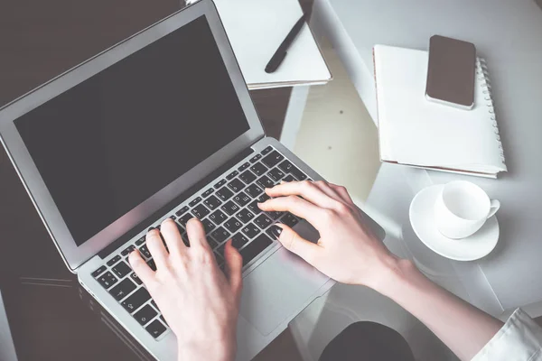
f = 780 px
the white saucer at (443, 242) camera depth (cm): 94.6
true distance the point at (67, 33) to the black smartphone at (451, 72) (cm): 53.6
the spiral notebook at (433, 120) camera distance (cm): 101.2
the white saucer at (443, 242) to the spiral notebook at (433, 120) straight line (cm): 16.6
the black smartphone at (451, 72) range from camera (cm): 104.2
